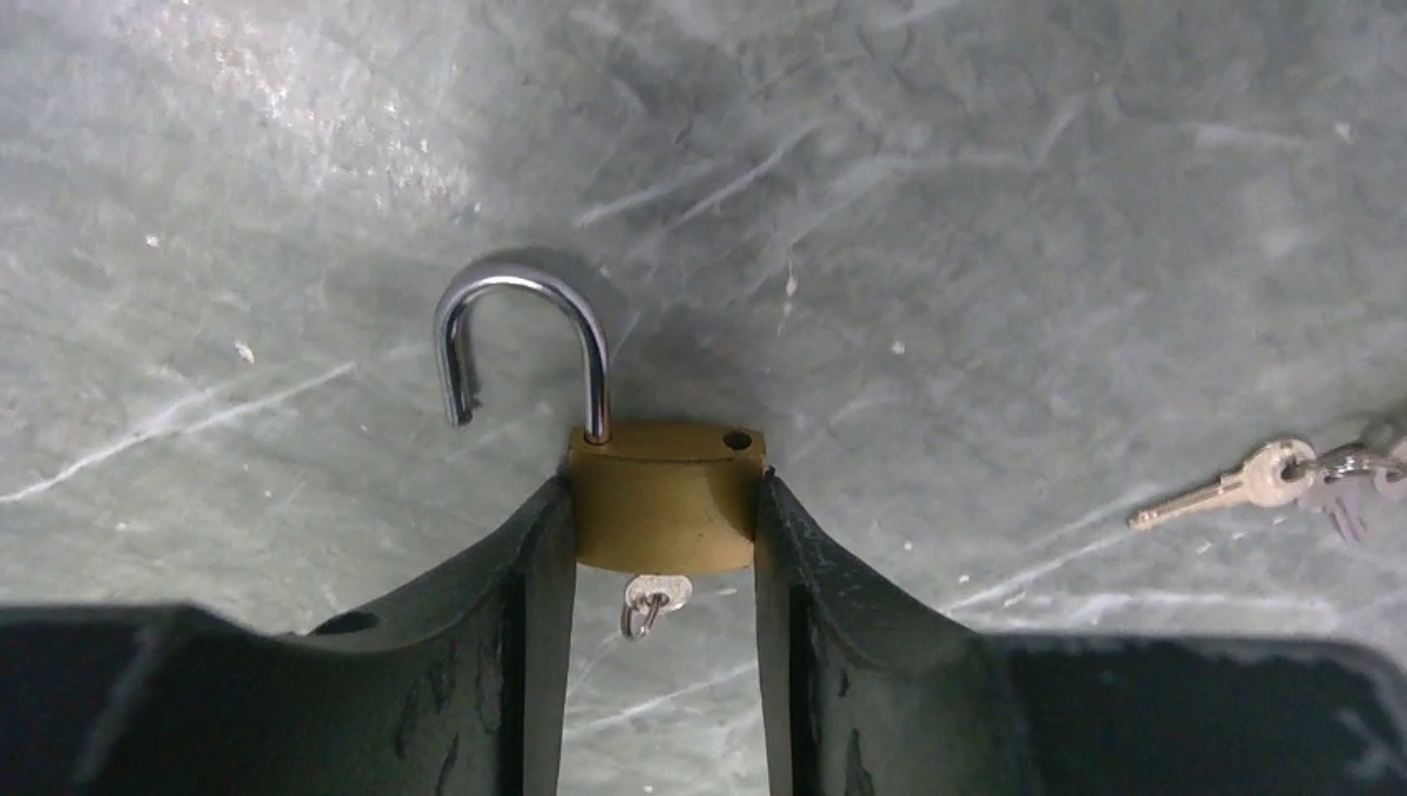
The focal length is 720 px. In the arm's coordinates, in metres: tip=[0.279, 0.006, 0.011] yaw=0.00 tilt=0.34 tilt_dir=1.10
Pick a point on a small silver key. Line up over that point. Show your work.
Small silver key: pixel (657, 592)
Where the gripper would land: (672, 486)
Gap right in the picture ≈ -0.004 m
Gap up in the picture ≈ -0.026 m
Picture right, in the arm's axes = (cos(yaw), sin(yaw)) = (cos(0.00), sin(0.00)) = (1.000, 0.000)
Picture up, in the arm's axes = (-sin(yaw), cos(yaw)) = (0.000, 1.000)
Move = gap right × picture right + gap up × picture up = -0.004 × (1.000, 0.000) + (-0.026) × (0.000, 1.000) = (-0.004, -0.026) m
Target = tip + move = (0.279, 0.006) + (-0.004, -0.026) = (0.275, -0.020) m
Length of the move = √((-0.004)² + (-0.026)²) = 0.026 m
Already lined up (within 0.02 m)? 0.026 ≥ 0.02, so no
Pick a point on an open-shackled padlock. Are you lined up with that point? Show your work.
Open-shackled padlock: pixel (661, 473)
Where the gripper would land: (672, 486)
Gap right in the picture ≈ -0.003 m
Gap up in the picture ≈ 0.013 m
Picture right, in the arm's axes = (cos(yaw), sin(yaw)) = (cos(0.00), sin(0.00)) = (1.000, 0.000)
Picture up, in the arm's axes = (-sin(yaw), cos(yaw)) = (0.000, 1.000)
Move = gap right × picture right + gap up × picture up = -0.003 × (1.000, 0.000) + 0.013 × (0.000, 1.000) = (-0.003, 0.013) m
Target = tip + move = (0.279, 0.006) + (-0.003, 0.013) = (0.276, 0.019) m
Length of the move = √((-0.003)² + 0.013²) = 0.013 m
Lined up (within 0.02 m)? 0.013 < 0.02, so yes
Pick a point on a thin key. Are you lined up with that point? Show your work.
Thin key: pixel (1263, 485)
Where the gripper would land: (672, 486)
Gap right in the picture ≈ 0.146 m
Gap up in the picture ≈ -0.015 m
Picture right, in the arm's axes = (cos(yaw), sin(yaw)) = (cos(0.00), sin(0.00)) = (1.000, 0.000)
Picture up, in the arm's axes = (-sin(yaw), cos(yaw)) = (0.000, 1.000)
Move = gap right × picture right + gap up × picture up = 0.146 × (1.000, 0.000) + (-0.015) × (0.000, 1.000) = (0.146, -0.015) m
Target = tip + move = (0.279, 0.006) + (0.146, -0.015) = (0.425, -0.009) m
Length of the move = √(0.146² + (-0.015)²) = 0.147 m
Lined up (within 0.02 m)? 0.147 ≥ 0.02, so no
